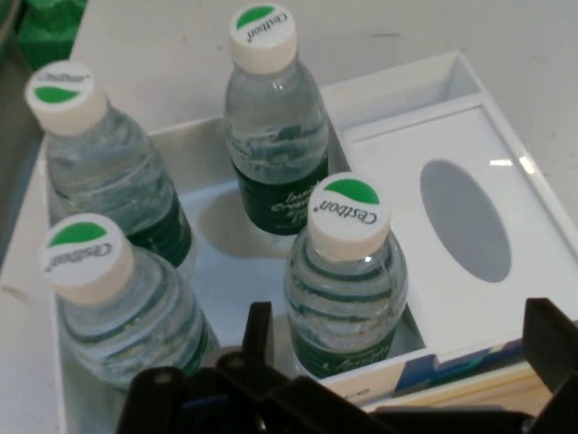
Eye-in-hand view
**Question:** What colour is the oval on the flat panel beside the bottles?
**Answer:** Grey

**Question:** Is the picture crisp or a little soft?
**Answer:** A little soft

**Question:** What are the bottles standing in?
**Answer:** A white open box or tray

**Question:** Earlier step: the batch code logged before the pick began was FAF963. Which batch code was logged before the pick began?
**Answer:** The batch code logged was FAF963.

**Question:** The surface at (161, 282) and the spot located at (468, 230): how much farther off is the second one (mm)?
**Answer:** 86 millimeters.

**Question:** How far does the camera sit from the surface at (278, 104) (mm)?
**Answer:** 290 millimeters.

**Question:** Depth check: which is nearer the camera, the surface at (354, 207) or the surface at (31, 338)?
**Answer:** The surface at (354, 207).

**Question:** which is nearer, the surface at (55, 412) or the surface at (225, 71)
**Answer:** The surface at (55, 412).

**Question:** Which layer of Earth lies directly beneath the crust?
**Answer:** The mantle

